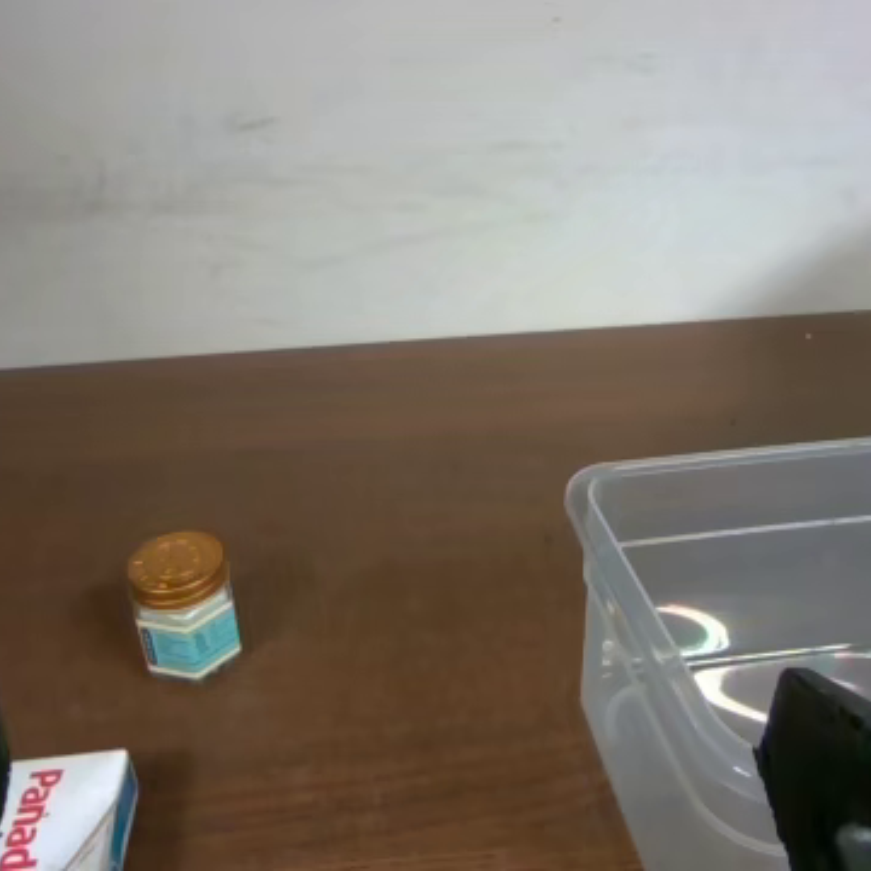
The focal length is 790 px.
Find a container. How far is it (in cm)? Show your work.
Location: (177, 567)
Edge pixels: (172, 533), (194, 681)
Span in pixels = √((194 - 172)² + (681 - 533)²) = 150 px
Actual span ≈ 6.1 cm
Depth = focal length · actual span / span in pixels = 790 · 6.1 / 150 = 32.1 cm
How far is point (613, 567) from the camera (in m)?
0.230
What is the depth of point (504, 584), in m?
0.371
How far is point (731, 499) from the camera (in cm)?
28.1
